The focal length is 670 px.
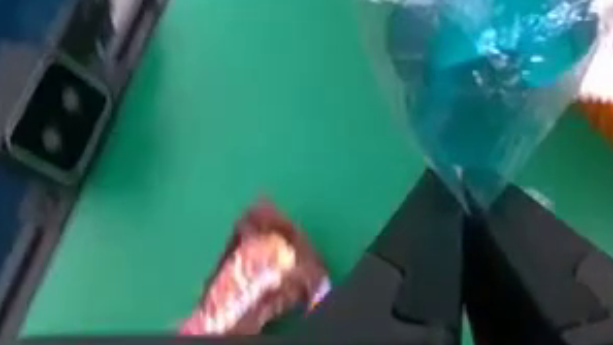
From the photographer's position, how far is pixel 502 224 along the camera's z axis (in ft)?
0.27

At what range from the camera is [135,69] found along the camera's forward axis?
0.33 meters

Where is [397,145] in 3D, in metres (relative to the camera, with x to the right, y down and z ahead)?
(0.038, -0.011, 0.277)

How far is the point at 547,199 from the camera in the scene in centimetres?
25.2

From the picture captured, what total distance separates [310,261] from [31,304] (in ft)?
0.42

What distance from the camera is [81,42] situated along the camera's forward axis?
0.993 feet

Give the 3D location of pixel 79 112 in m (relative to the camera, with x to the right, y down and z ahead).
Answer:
(-0.095, -0.026, 0.295)

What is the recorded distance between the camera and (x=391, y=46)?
8.7 centimetres

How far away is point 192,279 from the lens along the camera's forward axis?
0.28m

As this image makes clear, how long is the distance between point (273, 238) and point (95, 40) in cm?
13.3

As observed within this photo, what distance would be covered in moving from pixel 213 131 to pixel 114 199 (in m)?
0.05

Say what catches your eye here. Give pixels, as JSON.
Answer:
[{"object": "clear blue candy", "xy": [498, 52]}]

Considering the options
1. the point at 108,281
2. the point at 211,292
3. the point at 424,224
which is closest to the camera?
the point at 424,224

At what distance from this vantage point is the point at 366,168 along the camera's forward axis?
0.910 ft

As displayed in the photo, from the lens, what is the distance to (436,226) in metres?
0.08

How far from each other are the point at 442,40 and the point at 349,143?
202mm

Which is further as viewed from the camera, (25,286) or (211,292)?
(25,286)

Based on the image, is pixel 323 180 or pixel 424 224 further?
pixel 323 180
